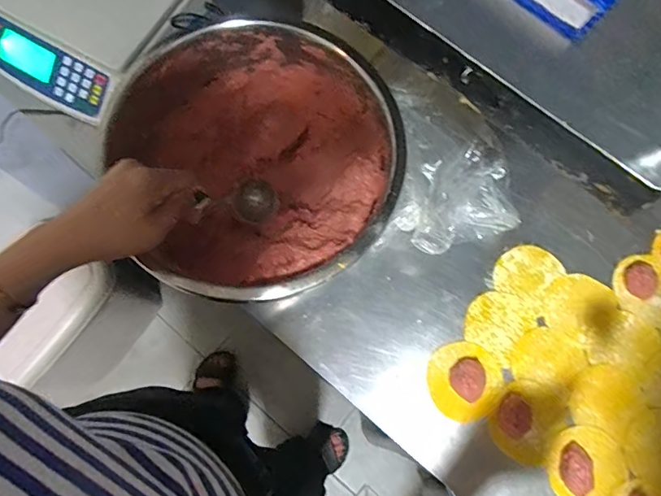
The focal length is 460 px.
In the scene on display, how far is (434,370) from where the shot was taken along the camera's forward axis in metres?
0.505

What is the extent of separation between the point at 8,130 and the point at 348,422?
1012 millimetres

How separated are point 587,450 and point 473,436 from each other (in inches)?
4.63

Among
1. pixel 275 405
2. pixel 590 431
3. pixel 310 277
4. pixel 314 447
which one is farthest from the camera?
pixel 275 405

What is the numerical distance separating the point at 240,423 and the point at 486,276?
35.42 inches

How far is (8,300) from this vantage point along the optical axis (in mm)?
342

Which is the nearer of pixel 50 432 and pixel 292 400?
pixel 50 432

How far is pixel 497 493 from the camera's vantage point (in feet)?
1.571

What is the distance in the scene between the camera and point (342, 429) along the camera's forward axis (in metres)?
1.215

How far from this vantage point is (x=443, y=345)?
0.510 m

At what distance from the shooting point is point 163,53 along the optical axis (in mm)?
461

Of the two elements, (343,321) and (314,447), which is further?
(314,447)

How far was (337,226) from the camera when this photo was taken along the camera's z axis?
44.4 centimetres

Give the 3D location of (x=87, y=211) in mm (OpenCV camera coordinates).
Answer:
(-183, -28, 347)

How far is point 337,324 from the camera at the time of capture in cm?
51.5

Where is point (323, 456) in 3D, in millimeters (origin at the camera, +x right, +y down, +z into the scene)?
(-16, 530, 1175)

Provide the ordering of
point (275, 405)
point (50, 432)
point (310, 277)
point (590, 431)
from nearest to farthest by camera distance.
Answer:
1. point (50, 432)
2. point (310, 277)
3. point (590, 431)
4. point (275, 405)

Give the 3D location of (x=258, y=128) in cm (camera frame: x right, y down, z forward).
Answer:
(-8.3, -13.7, 52.8)

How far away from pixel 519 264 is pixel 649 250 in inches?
6.20

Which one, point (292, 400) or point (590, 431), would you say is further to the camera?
point (292, 400)

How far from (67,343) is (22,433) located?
80.3cm

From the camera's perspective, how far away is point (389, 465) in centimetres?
120.9

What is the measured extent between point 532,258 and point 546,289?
3.7 cm
